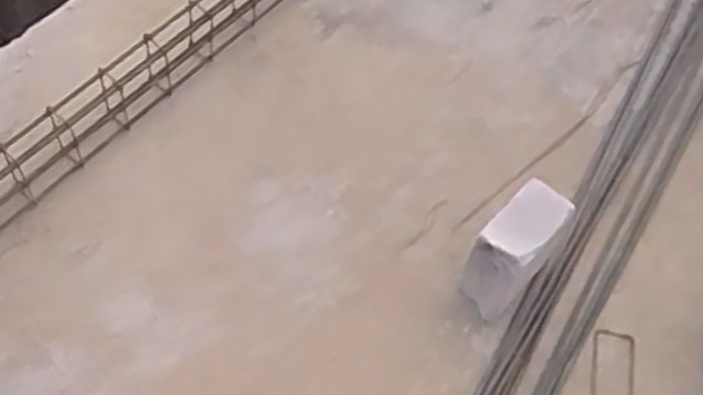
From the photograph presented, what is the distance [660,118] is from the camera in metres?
2.241

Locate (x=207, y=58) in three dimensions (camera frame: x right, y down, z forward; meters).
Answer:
(-0.372, -0.359, 2.199)

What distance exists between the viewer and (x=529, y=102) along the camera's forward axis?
2.203 metres

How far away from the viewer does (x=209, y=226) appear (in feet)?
6.255

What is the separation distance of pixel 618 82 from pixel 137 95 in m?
1.224

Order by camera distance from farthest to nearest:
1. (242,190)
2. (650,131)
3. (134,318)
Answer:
(650,131) > (242,190) > (134,318)

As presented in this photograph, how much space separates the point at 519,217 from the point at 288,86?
77.0 centimetres

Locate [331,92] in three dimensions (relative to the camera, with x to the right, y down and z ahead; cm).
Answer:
(-5.4, -26.4, 218.2)

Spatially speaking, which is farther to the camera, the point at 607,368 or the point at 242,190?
the point at 242,190

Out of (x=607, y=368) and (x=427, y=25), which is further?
(x=427, y=25)

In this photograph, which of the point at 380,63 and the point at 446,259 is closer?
the point at 446,259

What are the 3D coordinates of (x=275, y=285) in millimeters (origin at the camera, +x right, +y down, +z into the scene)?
(-165, 189, 1832)

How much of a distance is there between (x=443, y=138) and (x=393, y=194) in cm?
21.1

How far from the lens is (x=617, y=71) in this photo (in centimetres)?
231.9

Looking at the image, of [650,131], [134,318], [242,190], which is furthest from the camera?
[650,131]

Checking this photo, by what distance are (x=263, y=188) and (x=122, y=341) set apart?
1.613ft

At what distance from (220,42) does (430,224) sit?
0.751 metres

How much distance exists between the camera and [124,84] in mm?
1998

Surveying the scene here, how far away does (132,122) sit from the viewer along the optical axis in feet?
6.676

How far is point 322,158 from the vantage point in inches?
81.07

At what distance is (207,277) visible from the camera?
1827 millimetres

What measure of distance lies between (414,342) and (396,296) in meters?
0.114

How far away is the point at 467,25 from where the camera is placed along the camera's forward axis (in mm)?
2371
